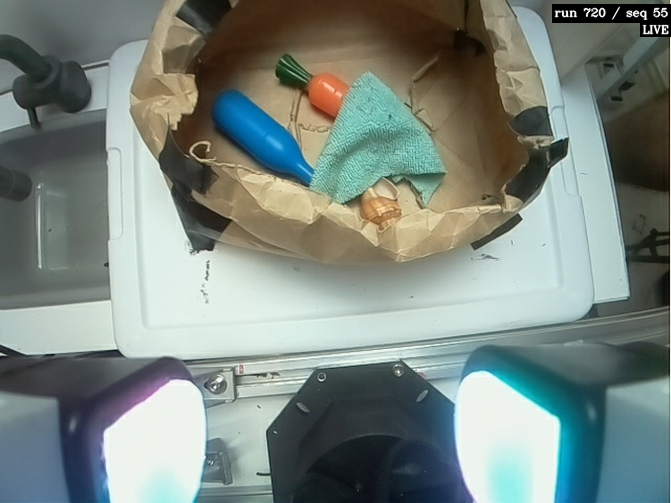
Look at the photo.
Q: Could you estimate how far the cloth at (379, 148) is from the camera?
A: Estimated at 277 millimetres.
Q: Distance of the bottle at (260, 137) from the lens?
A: Around 280 millimetres.
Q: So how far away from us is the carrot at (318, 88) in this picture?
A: Close to 295 millimetres.
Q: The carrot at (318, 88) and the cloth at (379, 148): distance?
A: Somewhere around 78 millimetres.
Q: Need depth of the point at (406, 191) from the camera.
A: Close to 294 millimetres.
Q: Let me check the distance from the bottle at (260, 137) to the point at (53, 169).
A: Approximately 225 millimetres.
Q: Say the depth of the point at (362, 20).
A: 293 millimetres from the camera.
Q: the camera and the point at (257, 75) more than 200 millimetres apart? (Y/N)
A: Y
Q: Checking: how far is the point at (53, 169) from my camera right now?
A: Around 329 millimetres.
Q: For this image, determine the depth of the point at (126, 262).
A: I'd say 297 millimetres.
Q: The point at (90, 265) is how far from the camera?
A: 321 millimetres, roughly.
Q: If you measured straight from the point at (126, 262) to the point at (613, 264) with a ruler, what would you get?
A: approx 434 millimetres
